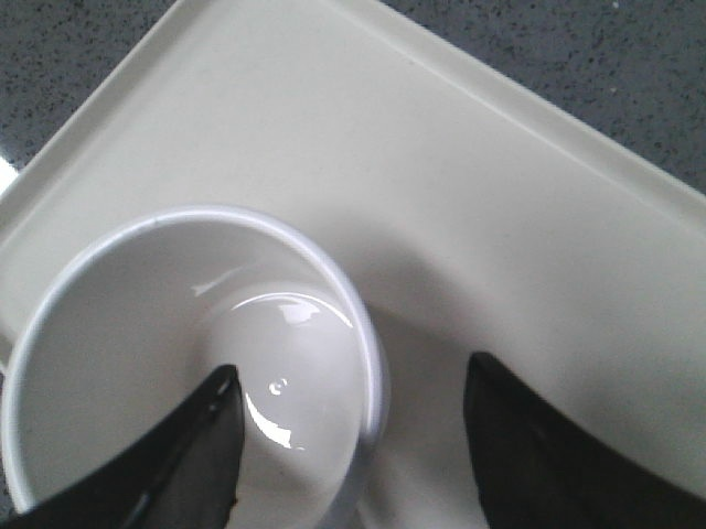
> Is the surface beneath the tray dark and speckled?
Yes, it is.
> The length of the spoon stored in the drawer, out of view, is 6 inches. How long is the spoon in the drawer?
The spoon in the drawer is 6 inches long.
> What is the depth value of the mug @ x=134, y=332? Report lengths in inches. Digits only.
6.7
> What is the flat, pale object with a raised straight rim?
It looks like a tray.
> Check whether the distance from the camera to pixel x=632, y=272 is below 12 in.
Yes.
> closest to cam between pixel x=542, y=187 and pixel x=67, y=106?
pixel x=542, y=187
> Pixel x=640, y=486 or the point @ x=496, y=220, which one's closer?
pixel x=640, y=486
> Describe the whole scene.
A white, round, open-topped cup or bowl sits on a pale tray with a raised rim. The tray rests on a dark grey speckled surface. Two black gripper fingers reach in from the bottom of the view, one of them over the cup or bowl.
